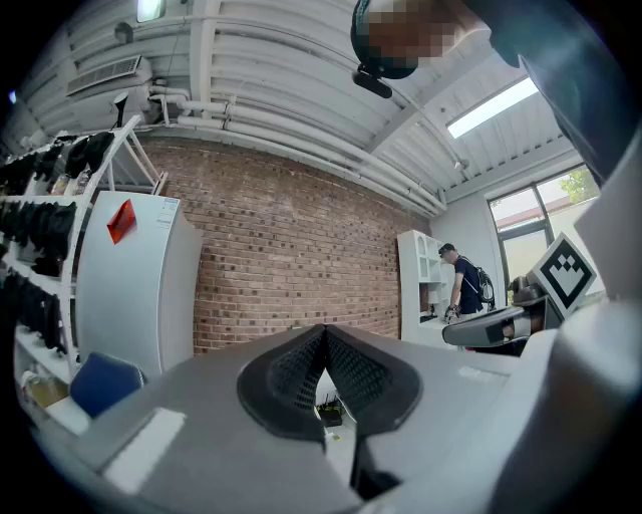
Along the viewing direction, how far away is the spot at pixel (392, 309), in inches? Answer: 65.4 inches
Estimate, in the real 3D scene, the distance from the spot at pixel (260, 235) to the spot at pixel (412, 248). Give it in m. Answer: 1.636 metres
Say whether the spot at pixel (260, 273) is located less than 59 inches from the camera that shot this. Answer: yes
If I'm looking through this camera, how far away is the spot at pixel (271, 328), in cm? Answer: 106.2 centimetres
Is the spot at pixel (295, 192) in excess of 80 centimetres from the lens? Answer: yes
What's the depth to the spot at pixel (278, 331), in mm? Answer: 1080 millimetres
